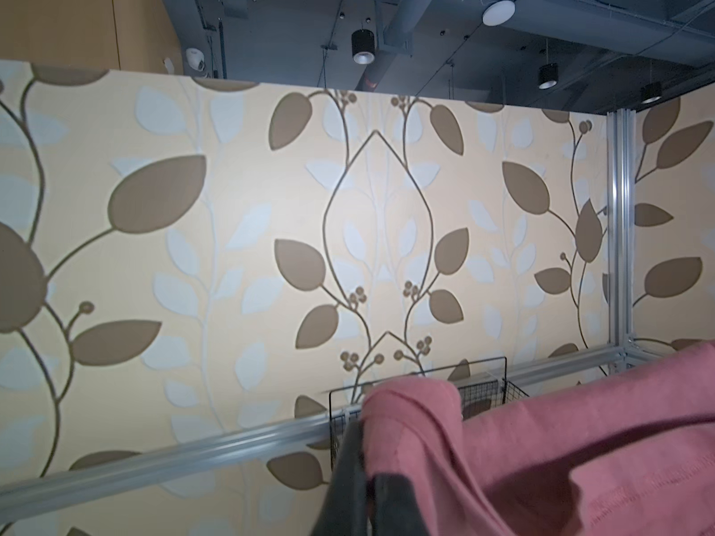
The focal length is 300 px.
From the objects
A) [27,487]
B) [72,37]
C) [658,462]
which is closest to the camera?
[658,462]

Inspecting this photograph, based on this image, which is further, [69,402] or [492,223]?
[492,223]

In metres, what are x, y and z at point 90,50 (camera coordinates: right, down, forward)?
(-1.107, -0.846, 1.295)

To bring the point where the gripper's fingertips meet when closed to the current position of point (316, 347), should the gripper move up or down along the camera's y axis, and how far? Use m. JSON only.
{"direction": "down", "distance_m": 0.077}

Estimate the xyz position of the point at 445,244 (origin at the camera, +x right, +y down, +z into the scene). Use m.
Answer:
(0.174, -0.043, 0.577)

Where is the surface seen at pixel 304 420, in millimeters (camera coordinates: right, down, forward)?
(-86, 238, 502)

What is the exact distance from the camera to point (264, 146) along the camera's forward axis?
483 mm

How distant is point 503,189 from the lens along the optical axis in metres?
0.608

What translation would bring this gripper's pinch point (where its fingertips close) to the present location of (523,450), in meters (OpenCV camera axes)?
(0.069, 0.023, 0.033)

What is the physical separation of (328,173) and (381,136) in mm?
119

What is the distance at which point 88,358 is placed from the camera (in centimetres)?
43.4

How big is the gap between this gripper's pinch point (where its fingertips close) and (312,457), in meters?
0.502

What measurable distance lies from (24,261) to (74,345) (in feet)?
0.388

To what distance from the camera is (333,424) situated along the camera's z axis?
0.497 meters

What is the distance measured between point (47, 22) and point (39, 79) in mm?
1370

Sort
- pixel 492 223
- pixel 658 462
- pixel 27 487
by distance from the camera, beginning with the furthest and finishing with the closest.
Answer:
1. pixel 492 223
2. pixel 27 487
3. pixel 658 462

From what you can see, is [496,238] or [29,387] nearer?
[29,387]

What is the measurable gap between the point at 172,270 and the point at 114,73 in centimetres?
26.3

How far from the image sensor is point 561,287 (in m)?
0.664

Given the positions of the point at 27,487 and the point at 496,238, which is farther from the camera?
the point at 496,238

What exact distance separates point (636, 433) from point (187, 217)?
0.522 meters

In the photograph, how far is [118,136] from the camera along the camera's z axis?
43.4 cm

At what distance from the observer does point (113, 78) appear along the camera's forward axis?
43.0 centimetres

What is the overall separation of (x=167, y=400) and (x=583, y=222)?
888 millimetres

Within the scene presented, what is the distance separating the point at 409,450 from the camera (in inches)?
3.10

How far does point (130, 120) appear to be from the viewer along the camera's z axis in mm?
437

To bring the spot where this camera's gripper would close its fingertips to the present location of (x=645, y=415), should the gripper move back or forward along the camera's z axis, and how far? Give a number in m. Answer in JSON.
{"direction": "forward", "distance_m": 0.036}
